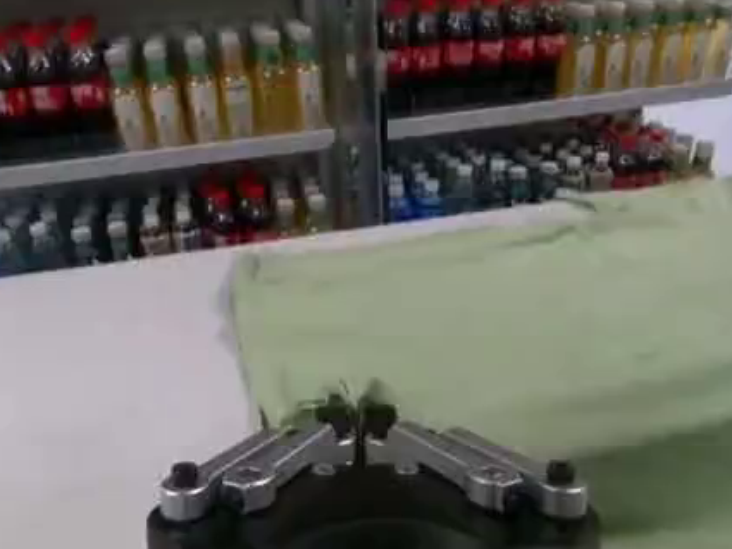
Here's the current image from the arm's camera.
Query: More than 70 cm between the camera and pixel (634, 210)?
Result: no
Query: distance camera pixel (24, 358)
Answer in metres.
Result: Maybe 0.356 m.
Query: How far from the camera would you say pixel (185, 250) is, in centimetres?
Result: About 120.6 cm from the camera.
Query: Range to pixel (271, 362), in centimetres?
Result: It's roughly 34.5 cm from the lens.
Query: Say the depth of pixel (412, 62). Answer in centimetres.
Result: Pixel (412, 62) sits about 120.3 cm away.
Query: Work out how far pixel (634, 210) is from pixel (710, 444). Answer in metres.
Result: It's about 0.307 m.
